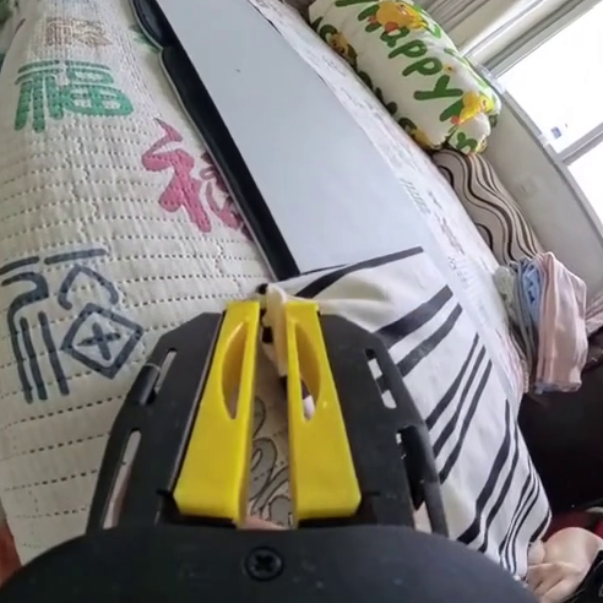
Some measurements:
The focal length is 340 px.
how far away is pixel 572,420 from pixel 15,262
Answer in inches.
Roughly 59.4in
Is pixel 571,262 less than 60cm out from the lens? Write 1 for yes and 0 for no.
0
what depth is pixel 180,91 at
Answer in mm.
Roughly 277mm
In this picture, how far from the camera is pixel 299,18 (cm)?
Roughly 129.5cm
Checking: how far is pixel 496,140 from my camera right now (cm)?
Roughly 161.2cm
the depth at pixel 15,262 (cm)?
Roughly 13.4cm
